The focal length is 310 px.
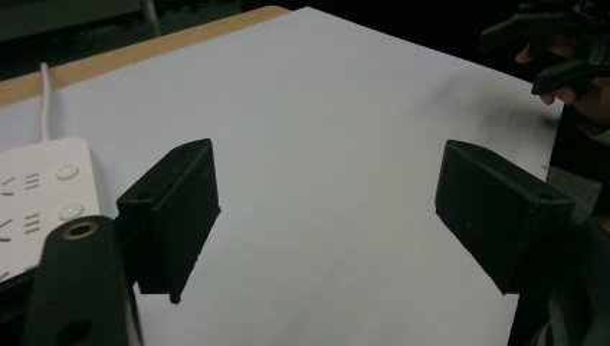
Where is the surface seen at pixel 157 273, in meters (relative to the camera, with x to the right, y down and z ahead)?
(-0.036, 0.024, 0.075)

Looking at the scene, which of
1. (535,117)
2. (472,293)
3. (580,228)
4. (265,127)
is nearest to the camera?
(580,228)

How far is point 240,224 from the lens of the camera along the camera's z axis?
0.852 ft

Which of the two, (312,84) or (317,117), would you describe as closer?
(317,117)

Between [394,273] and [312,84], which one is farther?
[312,84]

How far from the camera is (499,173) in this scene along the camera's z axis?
81 millimetres

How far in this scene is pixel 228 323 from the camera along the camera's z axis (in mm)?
203

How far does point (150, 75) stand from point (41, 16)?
4.694 ft

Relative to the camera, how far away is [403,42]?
584mm

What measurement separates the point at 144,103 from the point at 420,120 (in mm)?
341

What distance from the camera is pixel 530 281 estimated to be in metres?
0.08

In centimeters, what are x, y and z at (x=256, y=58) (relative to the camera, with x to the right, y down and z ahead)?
(-7.5, -17.8, 48.4)

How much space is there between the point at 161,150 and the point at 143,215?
0.887ft

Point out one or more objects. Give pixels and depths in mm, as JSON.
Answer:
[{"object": "strip", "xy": [36, 209], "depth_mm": 215}]

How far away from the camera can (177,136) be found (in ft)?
1.09

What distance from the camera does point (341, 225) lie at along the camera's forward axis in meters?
0.27

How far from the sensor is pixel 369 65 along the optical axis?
50.0 cm

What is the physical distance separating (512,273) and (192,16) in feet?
7.43
